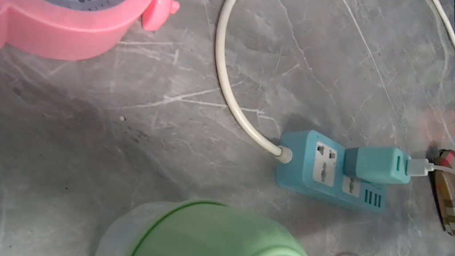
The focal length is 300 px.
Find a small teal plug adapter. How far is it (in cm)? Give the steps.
Position in the image: (376, 165)
Edges: (376, 147), (376, 183)
Size in the image = 183 - 147 = 36 px
True size ~ 3.2 cm
Distance from the camera = focal length * true size / size in the image = 300 * 3.2 / 36 = 26.7 cm
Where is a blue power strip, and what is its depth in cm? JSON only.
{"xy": [311, 174], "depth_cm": 26.6}
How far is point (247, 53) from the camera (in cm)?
25.9
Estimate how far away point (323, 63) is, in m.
0.33
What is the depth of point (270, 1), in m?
0.28
